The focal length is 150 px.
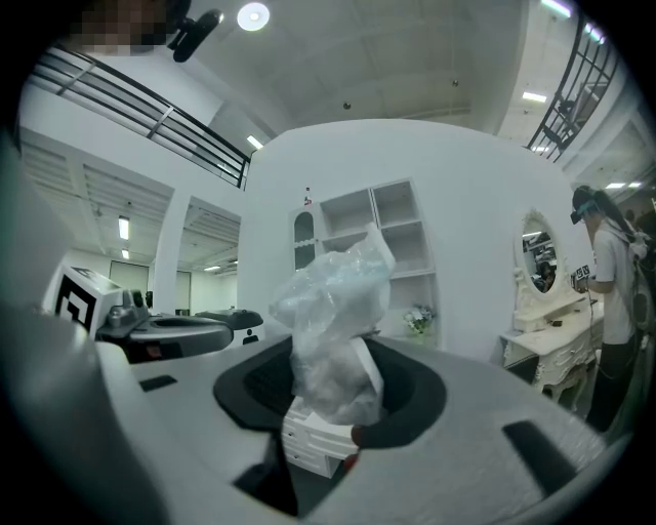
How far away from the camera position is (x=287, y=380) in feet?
0.252

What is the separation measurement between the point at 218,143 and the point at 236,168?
739mm

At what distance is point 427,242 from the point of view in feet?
2.733

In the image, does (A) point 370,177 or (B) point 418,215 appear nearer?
(B) point 418,215

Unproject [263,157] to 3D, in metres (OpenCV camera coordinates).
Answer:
(-1.134, -1.701, 2.221)

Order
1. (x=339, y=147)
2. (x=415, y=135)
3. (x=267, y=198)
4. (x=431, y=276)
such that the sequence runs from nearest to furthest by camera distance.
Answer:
1. (x=431, y=276)
2. (x=415, y=135)
3. (x=339, y=147)
4. (x=267, y=198)

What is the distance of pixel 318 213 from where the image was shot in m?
1.183

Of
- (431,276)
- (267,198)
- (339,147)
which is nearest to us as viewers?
(431,276)

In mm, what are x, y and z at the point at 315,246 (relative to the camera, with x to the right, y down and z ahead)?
(-117, -82, 1140)

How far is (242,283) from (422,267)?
6.681ft

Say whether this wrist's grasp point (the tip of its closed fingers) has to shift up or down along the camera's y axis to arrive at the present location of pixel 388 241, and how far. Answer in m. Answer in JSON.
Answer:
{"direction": "up", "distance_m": 0.180}

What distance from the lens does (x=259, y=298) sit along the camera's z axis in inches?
65.27

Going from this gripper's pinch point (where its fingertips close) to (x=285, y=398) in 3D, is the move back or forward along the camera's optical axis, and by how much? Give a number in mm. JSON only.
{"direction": "back", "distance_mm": 36}

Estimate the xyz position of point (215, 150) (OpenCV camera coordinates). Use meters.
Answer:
(-2.168, -2.026, 2.143)

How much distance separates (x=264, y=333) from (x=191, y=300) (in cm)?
683.3

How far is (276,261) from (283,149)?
1.754 metres

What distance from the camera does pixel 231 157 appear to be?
2.303 metres

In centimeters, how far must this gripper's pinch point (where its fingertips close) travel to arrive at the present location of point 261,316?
179.2

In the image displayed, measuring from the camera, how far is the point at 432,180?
41.93 inches

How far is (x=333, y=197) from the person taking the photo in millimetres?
1153

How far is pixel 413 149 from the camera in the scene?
3.841ft

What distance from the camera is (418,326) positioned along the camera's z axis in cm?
80.9

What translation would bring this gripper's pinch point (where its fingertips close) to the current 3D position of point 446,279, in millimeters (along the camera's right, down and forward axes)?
(821, 101, 824)

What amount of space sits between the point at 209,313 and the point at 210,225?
1.989m

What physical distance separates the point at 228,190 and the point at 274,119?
2805mm

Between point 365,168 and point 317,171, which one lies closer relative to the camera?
point 365,168
